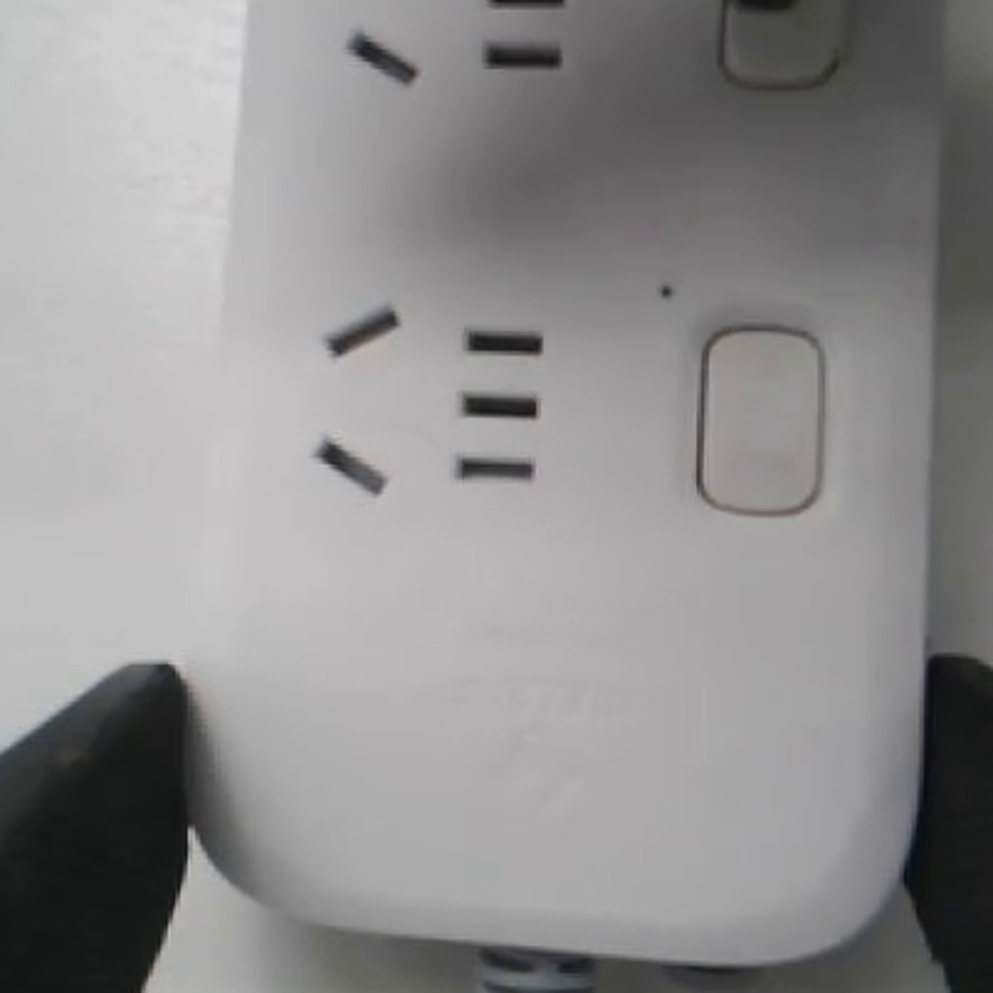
If the power strip stays put and the switch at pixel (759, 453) is nudged so they touch, which way is the switch nudged, right or left, as the camera sees it?
=> Left.
Which side of the photo, top or bottom, should a crop start from so that the power strip disappears before the switch?
=> Bottom.
If a divider were set up midway between the power strip and the switch, which compartment would the power strip end up in, from the camera's view: right or left?
=> Left.
Which of the switch or the power strip would a wiper moving upward from the image's bottom border reach sooner?
=> The power strip.
